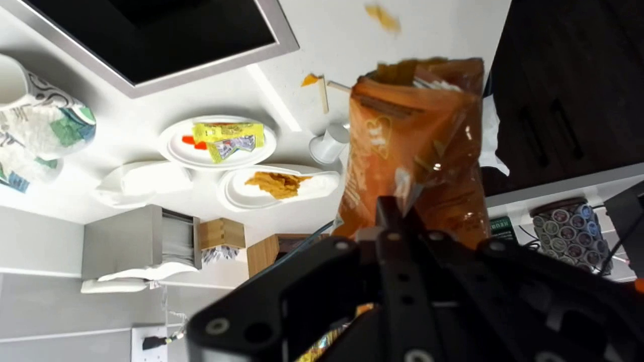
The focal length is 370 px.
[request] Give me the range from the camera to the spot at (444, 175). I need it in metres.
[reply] 0.156 m
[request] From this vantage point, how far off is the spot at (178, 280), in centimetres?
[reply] 87.8 cm
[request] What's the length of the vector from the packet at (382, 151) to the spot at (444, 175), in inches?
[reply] 1.1 in
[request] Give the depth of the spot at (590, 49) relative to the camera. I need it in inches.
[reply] 46.5 in
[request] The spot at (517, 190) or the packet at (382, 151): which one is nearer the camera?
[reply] the packet at (382, 151)
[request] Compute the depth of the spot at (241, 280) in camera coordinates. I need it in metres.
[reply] 1.112 m
